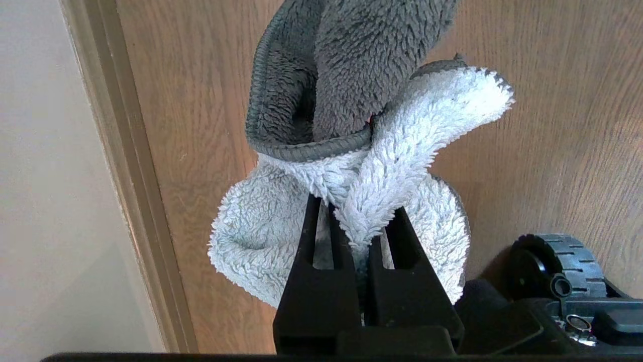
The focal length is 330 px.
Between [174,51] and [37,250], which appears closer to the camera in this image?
[37,250]

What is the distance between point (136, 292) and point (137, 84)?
307mm

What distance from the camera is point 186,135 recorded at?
1.561 feet

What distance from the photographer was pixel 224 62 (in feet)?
1.423

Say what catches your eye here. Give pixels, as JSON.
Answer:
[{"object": "cloth", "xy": [402, 151]}]

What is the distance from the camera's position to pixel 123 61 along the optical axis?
423mm

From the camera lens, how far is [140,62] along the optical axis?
17.02 inches

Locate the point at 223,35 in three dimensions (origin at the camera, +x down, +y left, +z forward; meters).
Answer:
(-0.194, 0.128, 0.420)

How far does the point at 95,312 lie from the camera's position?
0.415m

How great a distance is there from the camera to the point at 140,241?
485 mm

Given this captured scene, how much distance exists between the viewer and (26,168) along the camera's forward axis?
0.315 m

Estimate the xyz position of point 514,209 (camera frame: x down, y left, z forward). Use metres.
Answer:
(0.038, -0.305, 0.513)

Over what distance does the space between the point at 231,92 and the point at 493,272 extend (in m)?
0.520

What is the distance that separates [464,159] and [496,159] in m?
0.047

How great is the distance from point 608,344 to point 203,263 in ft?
1.834

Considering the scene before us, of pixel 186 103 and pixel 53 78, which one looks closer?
pixel 53 78

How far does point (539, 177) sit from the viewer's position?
1.609ft

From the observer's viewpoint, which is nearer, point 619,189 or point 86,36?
point 86,36
